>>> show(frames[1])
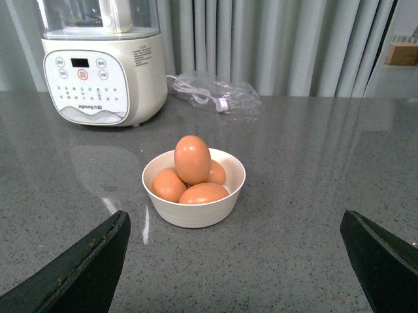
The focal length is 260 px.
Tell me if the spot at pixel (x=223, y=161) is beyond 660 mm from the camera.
Nope
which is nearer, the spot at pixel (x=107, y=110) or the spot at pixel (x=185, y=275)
The spot at pixel (x=185, y=275)
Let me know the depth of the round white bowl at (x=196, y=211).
Approximately 261 mm
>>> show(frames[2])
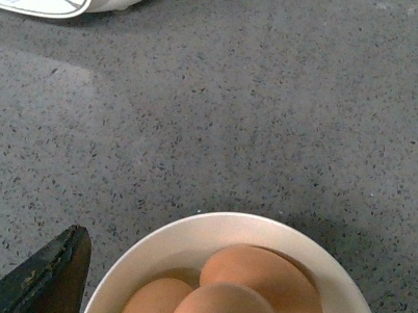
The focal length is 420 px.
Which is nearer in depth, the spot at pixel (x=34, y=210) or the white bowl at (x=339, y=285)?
The white bowl at (x=339, y=285)
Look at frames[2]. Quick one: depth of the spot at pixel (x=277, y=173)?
Approximately 249 mm
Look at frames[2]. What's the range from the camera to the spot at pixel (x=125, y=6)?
Approximately 314 mm
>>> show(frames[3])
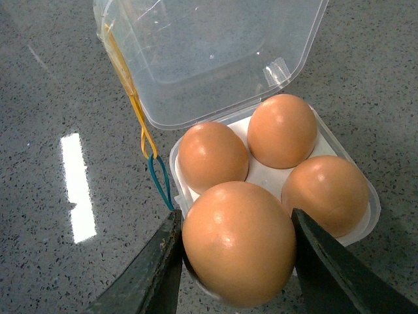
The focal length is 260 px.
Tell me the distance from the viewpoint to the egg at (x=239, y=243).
Approximately 76 mm
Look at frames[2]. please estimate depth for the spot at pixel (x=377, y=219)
Approximately 232 mm
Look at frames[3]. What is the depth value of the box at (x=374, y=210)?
Approximately 130 mm
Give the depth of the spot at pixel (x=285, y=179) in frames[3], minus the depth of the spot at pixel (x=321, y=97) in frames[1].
-551 mm
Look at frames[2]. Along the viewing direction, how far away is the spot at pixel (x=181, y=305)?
Approximately 136 mm
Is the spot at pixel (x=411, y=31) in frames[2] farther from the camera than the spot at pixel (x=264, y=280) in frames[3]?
Yep
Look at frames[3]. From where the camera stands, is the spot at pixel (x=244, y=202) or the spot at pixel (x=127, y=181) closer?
The spot at pixel (x=244, y=202)
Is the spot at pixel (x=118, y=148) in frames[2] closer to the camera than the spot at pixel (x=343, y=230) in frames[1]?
Nope
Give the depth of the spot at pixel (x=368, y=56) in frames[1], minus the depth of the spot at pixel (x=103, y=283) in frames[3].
482 mm
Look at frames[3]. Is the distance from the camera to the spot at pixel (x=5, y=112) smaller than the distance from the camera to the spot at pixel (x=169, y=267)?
Nope
